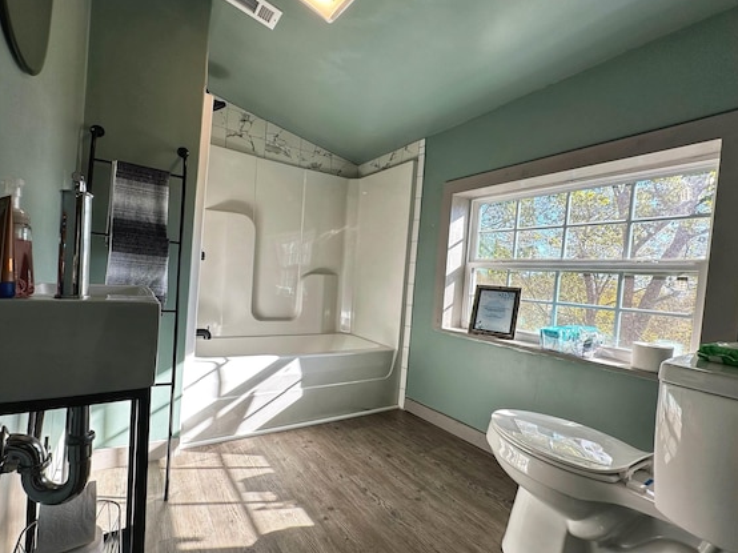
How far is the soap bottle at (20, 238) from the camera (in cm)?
72.1
